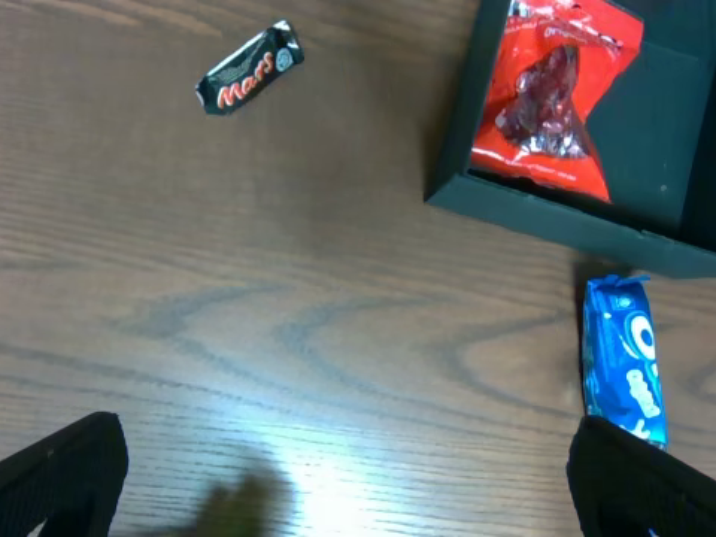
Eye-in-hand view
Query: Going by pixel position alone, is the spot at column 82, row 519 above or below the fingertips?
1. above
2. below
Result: 2
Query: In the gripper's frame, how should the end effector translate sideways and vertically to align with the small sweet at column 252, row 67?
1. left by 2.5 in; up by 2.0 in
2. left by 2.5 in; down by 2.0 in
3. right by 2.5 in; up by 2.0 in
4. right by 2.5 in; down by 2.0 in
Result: 1
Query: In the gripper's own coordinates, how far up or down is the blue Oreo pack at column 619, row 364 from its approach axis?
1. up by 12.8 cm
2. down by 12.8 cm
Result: 2
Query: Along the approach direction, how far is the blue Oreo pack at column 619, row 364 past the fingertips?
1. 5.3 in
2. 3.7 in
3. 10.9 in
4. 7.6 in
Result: 4
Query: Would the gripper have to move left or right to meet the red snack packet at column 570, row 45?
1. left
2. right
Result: 2
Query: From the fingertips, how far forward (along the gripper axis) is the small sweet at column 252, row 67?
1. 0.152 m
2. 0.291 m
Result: 2
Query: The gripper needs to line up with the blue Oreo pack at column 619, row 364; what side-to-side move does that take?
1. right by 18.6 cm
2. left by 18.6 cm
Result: 1
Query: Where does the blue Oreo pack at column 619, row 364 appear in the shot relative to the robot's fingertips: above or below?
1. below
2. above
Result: 2
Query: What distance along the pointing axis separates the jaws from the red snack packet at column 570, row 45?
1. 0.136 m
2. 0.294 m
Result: 2
